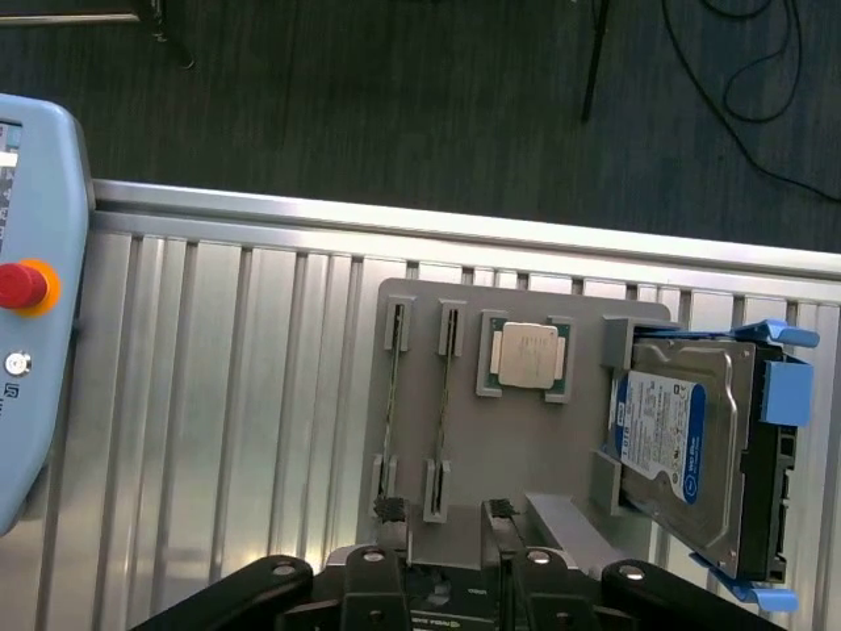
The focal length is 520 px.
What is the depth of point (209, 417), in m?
0.368
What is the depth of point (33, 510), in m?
0.365
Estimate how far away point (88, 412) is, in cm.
36.6
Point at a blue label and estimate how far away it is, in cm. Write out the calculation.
Position in the image: (699, 397)
Opposite edges: (689, 502), (699, 386)
Size in the image = √((699 − 689)² + (502 − 386)²) = 116 px
True size ≈ 5.7 cm
Distance from the camera = focal length × true size ÷ size in the image = 520 × 5.7 ÷ 116 = 25.6 cm
